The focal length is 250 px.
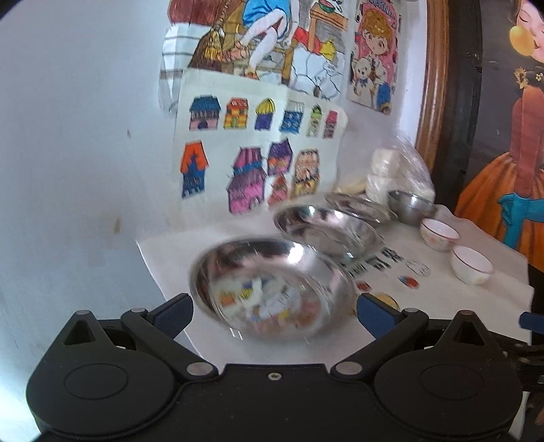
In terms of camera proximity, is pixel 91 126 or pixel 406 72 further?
pixel 406 72

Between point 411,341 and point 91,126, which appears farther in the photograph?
point 91,126

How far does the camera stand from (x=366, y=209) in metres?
0.529

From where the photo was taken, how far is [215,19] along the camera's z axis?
24.9cm

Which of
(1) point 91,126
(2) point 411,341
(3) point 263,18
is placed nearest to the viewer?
(2) point 411,341

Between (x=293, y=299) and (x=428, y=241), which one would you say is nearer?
(x=293, y=299)

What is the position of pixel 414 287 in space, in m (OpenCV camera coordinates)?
(0.194, 0.075, 0.309)

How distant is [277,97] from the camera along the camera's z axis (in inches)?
14.98

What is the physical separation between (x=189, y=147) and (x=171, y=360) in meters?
0.319

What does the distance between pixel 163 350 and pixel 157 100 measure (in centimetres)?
30.8

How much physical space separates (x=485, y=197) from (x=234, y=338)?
39.18 inches

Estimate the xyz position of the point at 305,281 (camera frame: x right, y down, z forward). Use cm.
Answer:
(3.6, 5.5, 28.9)

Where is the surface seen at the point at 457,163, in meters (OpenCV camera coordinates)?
(0.706, -0.271, 0.767)

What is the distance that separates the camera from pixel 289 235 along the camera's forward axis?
336 millimetres

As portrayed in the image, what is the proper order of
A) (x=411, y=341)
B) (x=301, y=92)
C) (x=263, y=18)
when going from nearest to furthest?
(x=411, y=341) → (x=263, y=18) → (x=301, y=92)

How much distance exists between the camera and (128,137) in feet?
0.862

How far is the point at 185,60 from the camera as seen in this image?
0.260 m

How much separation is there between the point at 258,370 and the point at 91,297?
1.215ft

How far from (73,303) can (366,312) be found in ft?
1.282

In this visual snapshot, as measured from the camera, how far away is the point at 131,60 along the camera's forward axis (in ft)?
0.710

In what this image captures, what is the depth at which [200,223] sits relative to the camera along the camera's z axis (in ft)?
1.263

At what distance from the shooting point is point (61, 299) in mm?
268

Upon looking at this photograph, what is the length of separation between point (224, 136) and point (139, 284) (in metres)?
0.263
